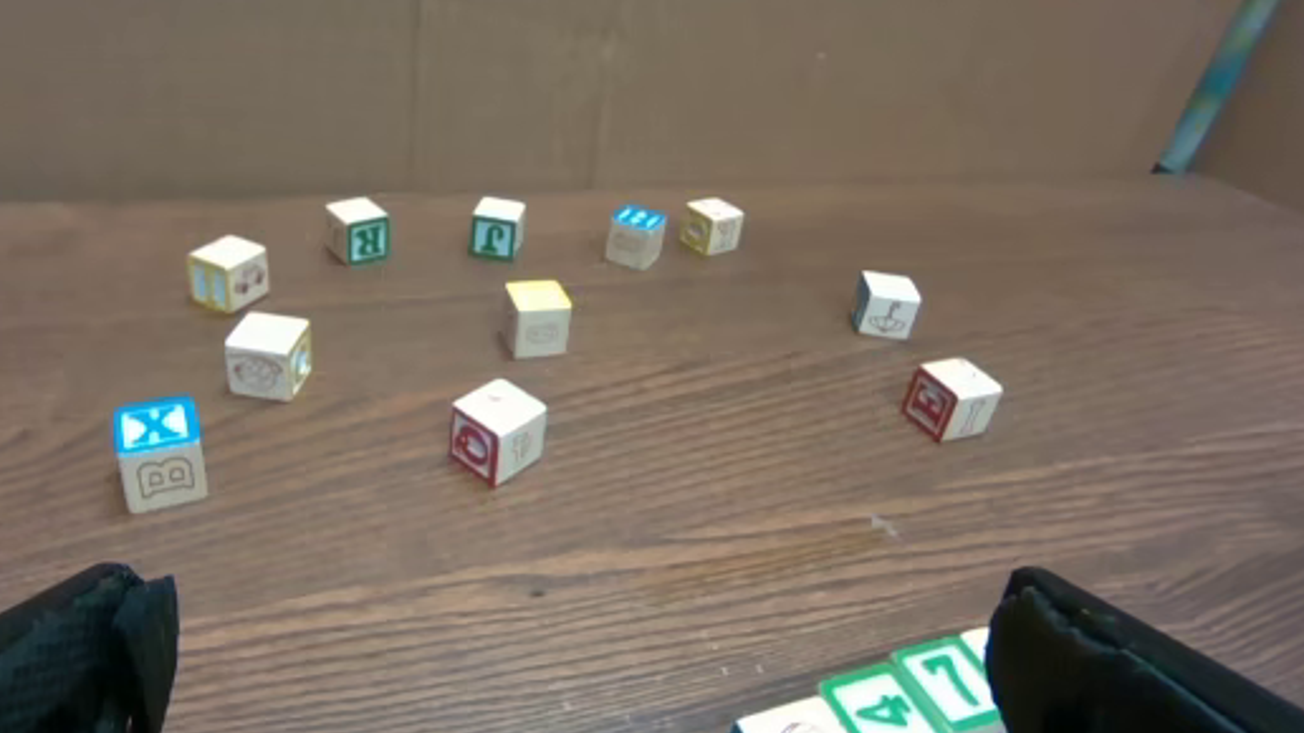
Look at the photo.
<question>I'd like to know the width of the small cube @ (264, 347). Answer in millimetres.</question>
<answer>39 mm.</answer>
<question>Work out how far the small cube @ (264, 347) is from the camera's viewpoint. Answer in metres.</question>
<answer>0.376 m.</answer>
